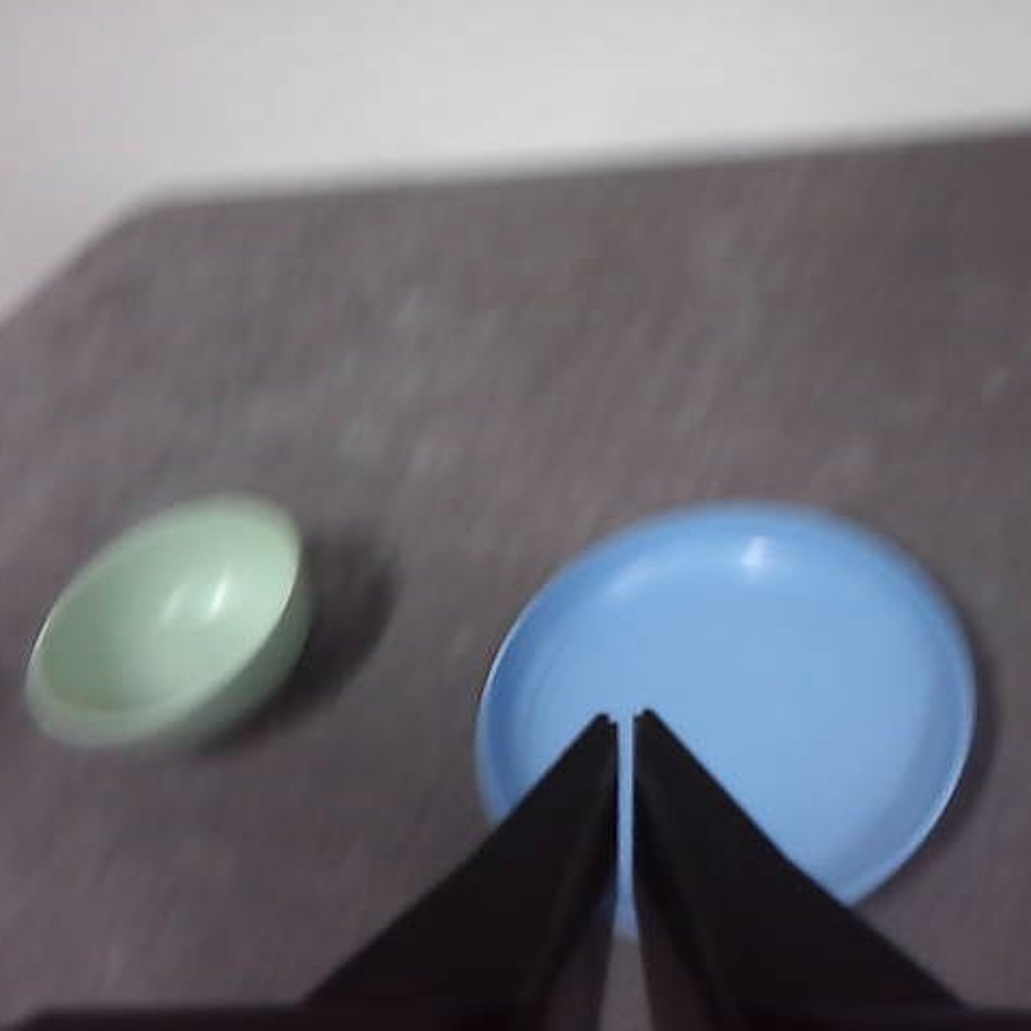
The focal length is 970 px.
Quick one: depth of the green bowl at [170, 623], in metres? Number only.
0.512

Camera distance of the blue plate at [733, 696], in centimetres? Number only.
41.6

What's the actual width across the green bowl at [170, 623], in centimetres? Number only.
13.0

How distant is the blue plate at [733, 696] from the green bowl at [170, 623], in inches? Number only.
11.9

